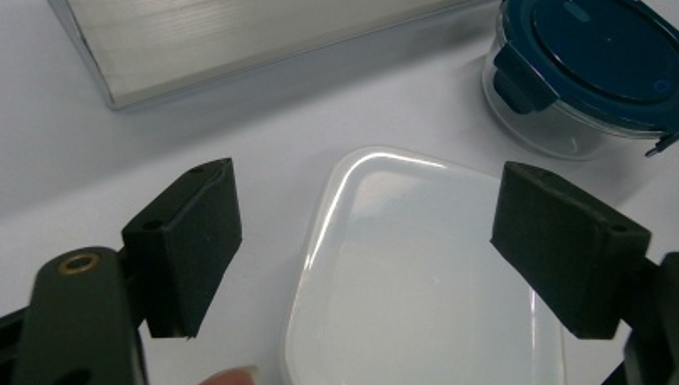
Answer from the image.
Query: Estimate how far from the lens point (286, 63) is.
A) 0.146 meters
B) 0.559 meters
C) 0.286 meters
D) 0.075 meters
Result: C) 0.286 meters
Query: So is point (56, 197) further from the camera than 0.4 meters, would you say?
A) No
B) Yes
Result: A) No
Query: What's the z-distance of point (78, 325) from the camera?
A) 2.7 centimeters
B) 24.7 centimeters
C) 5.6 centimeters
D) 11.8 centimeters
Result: C) 5.6 centimeters
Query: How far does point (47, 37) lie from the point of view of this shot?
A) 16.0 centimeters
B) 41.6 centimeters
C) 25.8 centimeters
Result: C) 25.8 centimeters
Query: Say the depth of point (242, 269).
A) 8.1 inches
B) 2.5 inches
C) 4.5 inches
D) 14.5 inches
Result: A) 8.1 inches
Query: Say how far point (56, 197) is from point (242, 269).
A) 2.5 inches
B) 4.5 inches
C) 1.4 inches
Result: B) 4.5 inches
